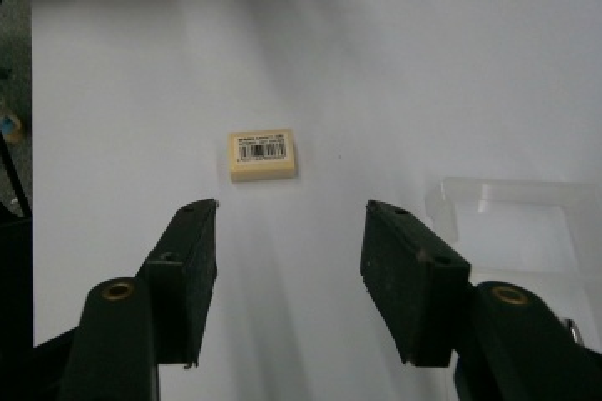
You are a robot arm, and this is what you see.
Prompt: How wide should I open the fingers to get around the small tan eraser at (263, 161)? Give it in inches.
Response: 1.2 in.

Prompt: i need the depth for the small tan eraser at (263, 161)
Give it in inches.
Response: 7.0 in.

